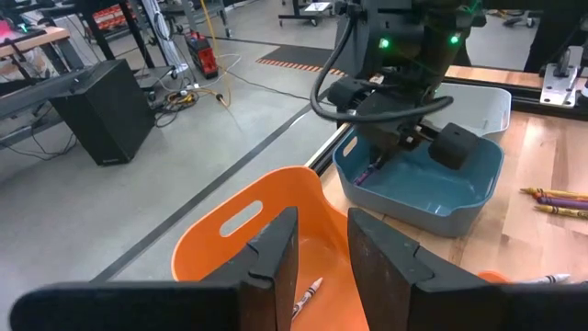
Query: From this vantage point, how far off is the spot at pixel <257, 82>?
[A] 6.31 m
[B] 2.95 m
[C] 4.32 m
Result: B
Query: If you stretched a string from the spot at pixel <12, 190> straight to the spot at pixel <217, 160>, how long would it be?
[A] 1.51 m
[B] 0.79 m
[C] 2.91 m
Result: A
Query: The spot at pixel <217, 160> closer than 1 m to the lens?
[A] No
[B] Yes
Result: A
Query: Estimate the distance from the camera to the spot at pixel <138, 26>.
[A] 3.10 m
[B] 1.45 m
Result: A
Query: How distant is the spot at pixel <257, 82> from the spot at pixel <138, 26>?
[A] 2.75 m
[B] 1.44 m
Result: B
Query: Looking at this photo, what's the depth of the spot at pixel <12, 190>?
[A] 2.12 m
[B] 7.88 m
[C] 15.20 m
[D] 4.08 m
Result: A
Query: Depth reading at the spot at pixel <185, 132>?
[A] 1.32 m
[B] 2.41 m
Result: B
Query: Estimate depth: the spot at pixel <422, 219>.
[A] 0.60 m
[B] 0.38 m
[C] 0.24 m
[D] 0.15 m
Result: B
